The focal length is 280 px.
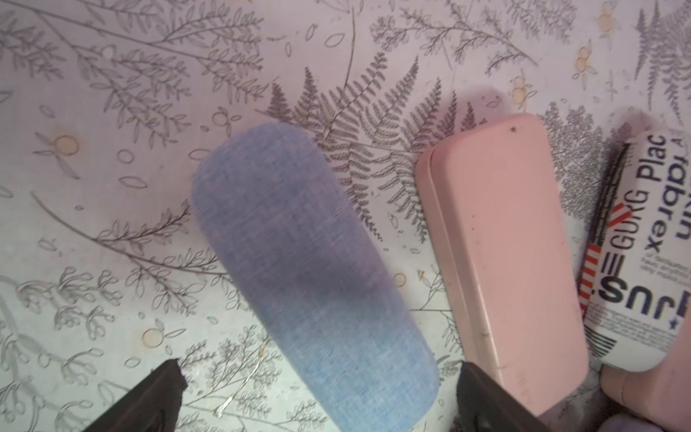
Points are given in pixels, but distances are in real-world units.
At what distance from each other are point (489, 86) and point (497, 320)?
5.24 inches

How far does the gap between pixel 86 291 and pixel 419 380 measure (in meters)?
0.161

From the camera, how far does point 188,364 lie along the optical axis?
0.440 ft

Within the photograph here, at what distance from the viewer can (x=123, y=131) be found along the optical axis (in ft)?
0.390

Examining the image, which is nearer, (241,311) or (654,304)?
(241,311)

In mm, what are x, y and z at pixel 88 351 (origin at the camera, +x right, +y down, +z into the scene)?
(-119, 59, 120)

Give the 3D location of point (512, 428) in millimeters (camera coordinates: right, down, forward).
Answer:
(40, 48, 70)

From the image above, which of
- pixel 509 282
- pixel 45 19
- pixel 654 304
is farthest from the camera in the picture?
pixel 654 304

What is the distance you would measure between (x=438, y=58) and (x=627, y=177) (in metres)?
0.154

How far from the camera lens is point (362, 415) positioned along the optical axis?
0.431ft

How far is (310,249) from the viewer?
0.115 m

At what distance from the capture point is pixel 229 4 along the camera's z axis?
0.130m

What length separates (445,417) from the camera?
188mm

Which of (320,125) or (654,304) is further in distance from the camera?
(654,304)

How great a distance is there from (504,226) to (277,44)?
149 millimetres

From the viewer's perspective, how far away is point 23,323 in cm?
11.1

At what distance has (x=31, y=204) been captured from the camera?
10.9cm

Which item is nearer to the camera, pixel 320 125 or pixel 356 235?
pixel 356 235

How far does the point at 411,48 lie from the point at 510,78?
0.074 m

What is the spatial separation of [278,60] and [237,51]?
20 millimetres

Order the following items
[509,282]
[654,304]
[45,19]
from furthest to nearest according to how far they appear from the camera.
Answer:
[654,304], [509,282], [45,19]

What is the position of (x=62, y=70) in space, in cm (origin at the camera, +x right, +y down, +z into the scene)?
(-12.2, -5.9, 11.0)

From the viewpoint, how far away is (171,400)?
3.28 inches
